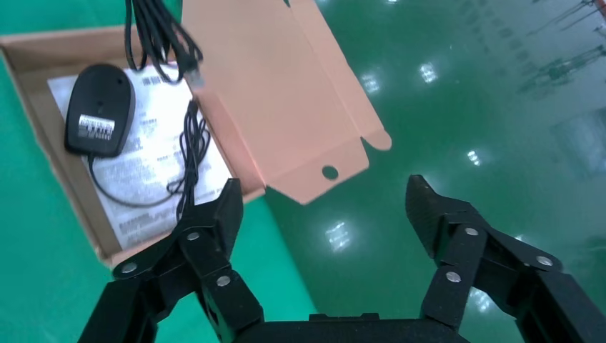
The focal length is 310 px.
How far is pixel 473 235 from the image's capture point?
104 mm

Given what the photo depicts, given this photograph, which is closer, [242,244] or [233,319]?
[233,319]

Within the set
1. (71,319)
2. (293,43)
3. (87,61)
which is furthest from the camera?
(293,43)

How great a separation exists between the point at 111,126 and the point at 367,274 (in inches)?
15.91

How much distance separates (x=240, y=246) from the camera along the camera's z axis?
397 millimetres

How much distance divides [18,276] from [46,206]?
6.7 centimetres

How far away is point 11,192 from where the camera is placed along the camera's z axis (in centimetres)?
29.7

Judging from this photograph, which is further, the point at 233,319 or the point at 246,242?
the point at 246,242

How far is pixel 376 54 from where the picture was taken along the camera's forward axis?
636 millimetres

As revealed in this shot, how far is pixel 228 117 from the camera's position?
14.74 inches

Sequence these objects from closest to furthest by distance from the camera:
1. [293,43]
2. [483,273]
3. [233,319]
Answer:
[233,319] → [483,273] → [293,43]

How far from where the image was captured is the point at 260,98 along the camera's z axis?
0.397 m

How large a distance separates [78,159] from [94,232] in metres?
0.081

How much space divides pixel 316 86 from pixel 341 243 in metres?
0.240

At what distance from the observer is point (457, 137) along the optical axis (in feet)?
2.257

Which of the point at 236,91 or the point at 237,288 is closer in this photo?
the point at 237,288

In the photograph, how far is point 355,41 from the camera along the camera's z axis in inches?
24.28

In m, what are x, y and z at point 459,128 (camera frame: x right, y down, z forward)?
(0.350, -0.106, 0.702)

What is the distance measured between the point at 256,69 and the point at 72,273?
30.5cm

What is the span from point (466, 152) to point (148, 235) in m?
0.643

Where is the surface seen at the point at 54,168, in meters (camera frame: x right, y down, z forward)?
(-0.231, -0.006, 0.285)

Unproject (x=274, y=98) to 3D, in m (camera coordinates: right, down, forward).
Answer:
(-0.040, -0.099, 0.407)

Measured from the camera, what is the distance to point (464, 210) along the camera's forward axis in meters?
0.122
